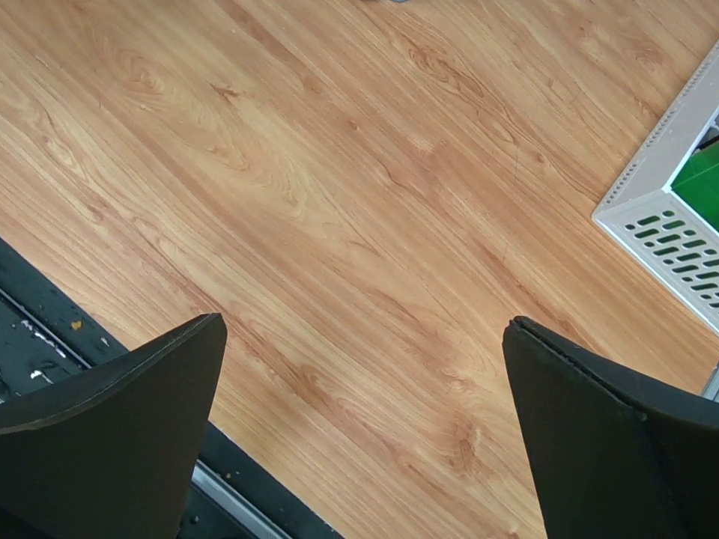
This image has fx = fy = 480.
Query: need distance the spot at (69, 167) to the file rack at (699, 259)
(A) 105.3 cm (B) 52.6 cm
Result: (B)
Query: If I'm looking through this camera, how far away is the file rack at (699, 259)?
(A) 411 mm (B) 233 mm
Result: (A)
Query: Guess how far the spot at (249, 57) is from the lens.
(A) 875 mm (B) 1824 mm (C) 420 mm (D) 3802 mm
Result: (C)
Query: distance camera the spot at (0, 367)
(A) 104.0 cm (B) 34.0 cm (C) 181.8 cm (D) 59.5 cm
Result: (B)
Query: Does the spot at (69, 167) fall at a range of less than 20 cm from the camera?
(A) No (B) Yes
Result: (A)
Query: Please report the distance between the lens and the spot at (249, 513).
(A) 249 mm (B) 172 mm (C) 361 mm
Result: (C)
